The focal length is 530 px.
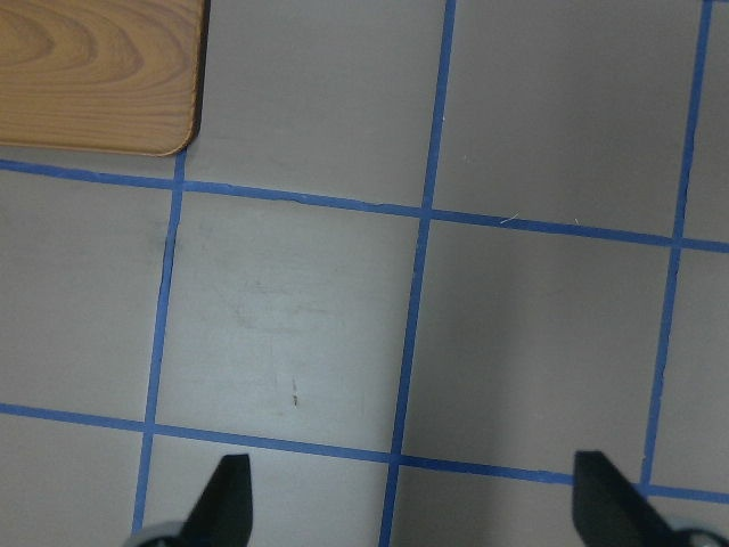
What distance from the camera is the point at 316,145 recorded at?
1.670ft

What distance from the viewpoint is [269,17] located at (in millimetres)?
509

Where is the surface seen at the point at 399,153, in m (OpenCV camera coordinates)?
(0.029, -0.115, 0.508)

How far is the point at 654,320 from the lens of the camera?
0.505 m

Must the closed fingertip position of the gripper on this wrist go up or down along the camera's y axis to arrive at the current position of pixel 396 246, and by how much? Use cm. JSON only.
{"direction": "up", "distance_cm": 8.3}

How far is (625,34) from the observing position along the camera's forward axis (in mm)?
503

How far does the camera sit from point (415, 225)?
0.508 m

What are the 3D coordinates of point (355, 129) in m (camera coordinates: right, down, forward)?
(-0.013, -0.138, 0.508)

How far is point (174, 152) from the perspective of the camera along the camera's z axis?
19.89 inches

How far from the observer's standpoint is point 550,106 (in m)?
0.505

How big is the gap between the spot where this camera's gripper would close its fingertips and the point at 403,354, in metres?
0.350

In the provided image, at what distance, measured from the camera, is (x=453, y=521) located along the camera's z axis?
1.674 feet

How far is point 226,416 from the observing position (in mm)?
513

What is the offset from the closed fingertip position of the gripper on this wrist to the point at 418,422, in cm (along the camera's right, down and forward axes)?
(3.6, 8.6, 34.9)

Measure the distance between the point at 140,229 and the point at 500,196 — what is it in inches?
13.79

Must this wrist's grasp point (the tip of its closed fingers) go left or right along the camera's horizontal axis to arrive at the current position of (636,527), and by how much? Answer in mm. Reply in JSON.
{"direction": "right", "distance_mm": 44}

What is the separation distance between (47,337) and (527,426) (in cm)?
47.6

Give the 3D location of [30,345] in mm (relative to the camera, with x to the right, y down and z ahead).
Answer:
(-333, 72, 516)

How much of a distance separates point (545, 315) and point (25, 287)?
0.507 metres

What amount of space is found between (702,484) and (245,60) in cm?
60.2

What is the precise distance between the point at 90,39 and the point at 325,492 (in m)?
0.497

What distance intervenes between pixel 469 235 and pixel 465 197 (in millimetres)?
36
